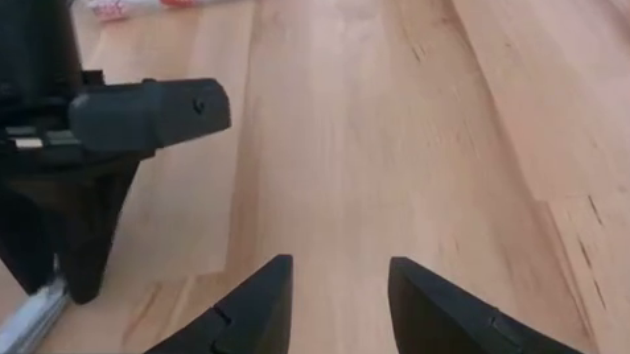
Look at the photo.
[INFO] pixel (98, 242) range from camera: 19.0 cm
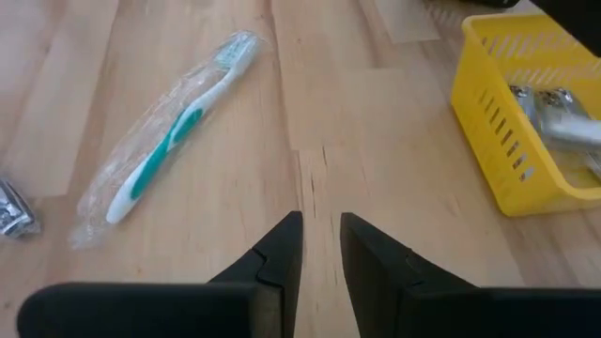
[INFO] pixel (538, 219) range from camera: 17.2 cm
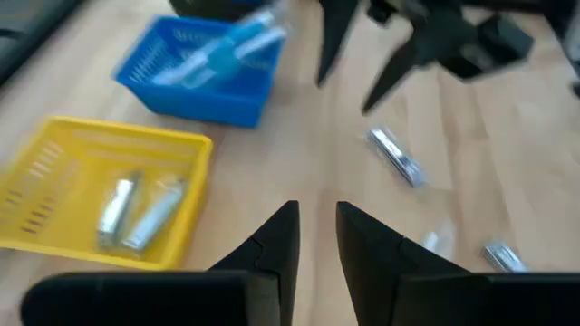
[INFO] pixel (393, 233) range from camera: 7.7 cm
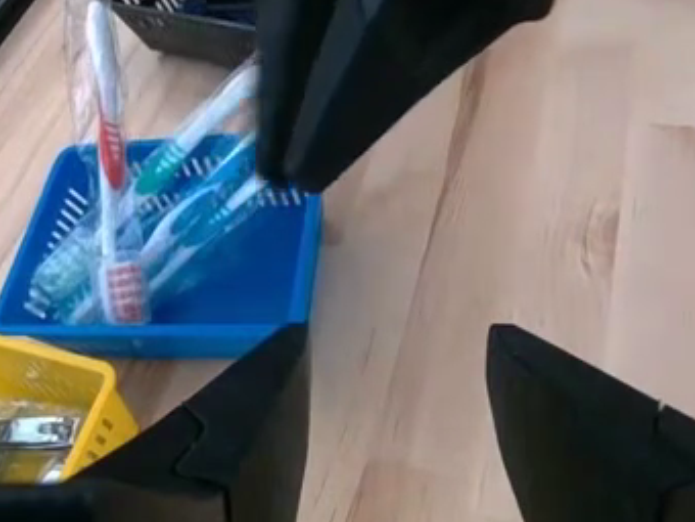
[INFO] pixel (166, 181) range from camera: 34.2 cm
